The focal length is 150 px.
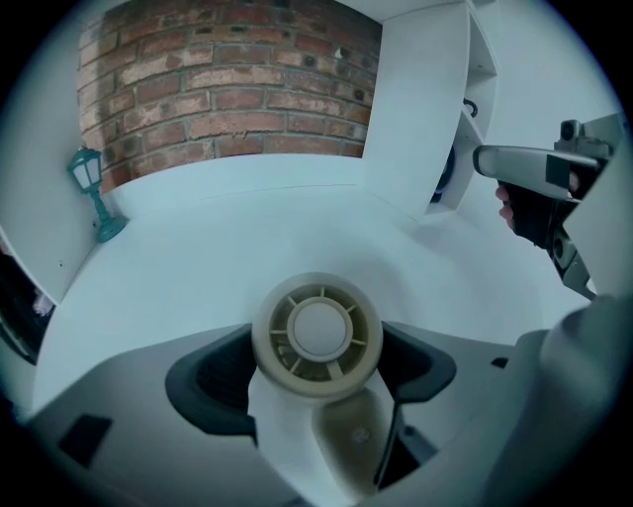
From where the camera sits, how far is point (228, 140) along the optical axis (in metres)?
0.294

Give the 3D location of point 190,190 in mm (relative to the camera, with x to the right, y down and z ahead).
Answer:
(-277, -135, 262)

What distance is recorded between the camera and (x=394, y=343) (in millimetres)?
76

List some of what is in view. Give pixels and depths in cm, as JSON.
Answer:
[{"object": "small cream fan", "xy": [316, 337], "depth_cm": 8.0}]

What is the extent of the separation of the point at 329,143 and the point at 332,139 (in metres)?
0.016

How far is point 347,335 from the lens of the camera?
0.080 m

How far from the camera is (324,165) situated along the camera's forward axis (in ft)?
1.227

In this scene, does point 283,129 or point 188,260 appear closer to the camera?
point 188,260

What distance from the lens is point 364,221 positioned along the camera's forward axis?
278 mm

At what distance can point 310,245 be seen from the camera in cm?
21.0

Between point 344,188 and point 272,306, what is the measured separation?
1.313 ft

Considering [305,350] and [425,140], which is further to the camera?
[425,140]

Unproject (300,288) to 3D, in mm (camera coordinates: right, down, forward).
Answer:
(-10, 24, 95)

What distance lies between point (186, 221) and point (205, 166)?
12.8 centimetres

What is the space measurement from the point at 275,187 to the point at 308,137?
0.628 feet

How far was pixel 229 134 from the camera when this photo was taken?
0.940ft

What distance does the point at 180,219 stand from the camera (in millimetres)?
226

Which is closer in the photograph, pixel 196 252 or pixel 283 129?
pixel 196 252
